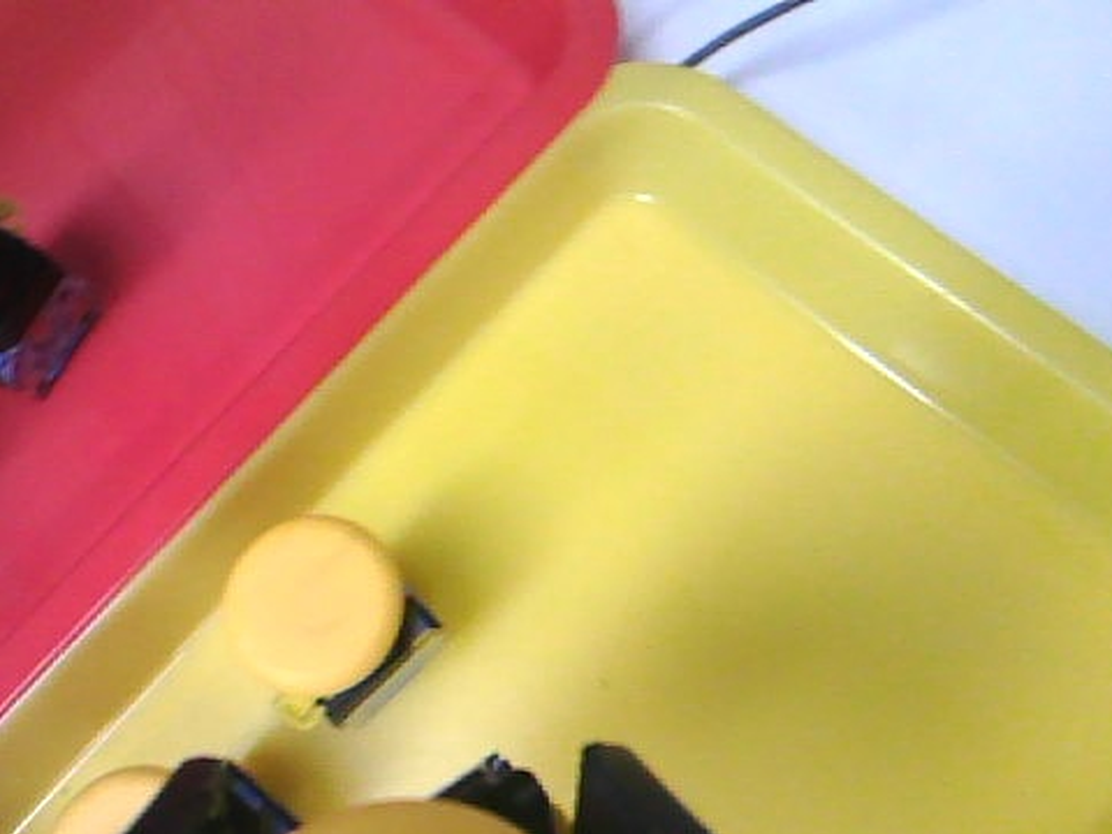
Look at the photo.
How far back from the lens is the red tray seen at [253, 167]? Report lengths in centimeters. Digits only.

35.1

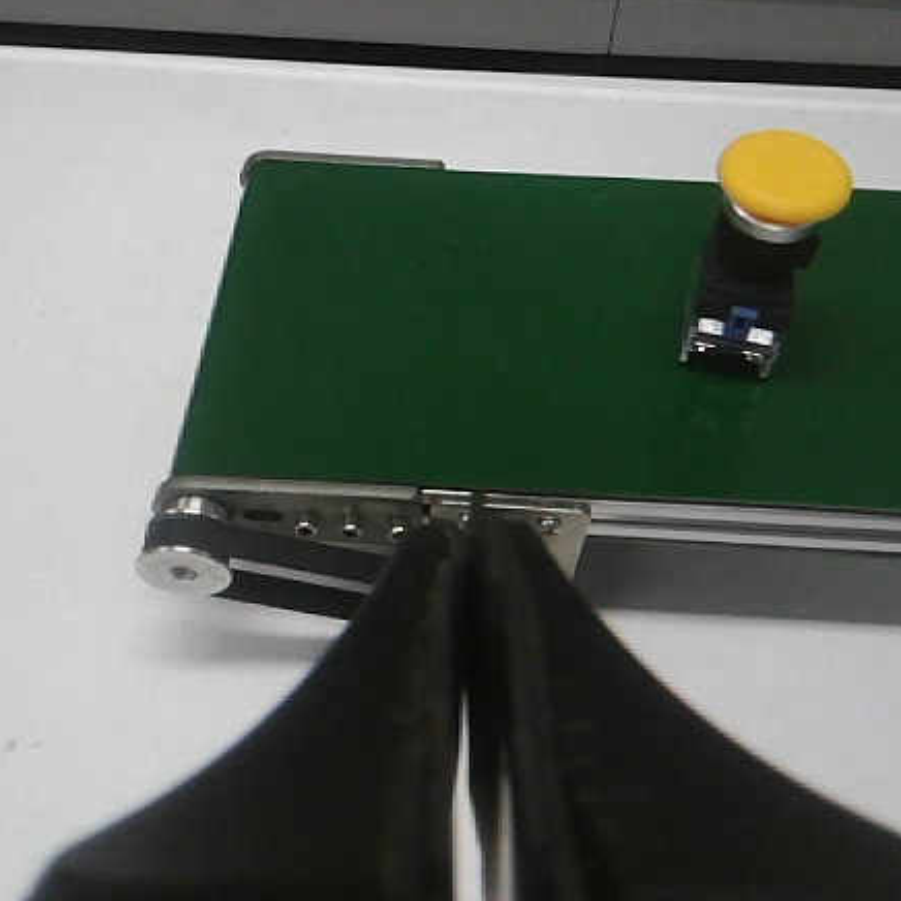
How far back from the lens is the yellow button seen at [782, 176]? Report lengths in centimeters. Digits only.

30.4

